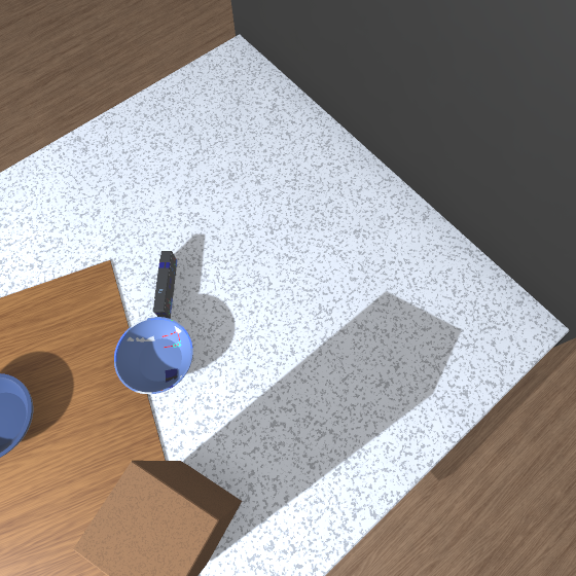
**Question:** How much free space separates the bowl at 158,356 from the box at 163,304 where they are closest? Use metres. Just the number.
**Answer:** 0.01

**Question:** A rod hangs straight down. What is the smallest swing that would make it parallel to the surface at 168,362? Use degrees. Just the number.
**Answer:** 90

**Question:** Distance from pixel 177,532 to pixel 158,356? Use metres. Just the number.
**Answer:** 0.22

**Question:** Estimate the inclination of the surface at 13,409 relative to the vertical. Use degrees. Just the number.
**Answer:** 90

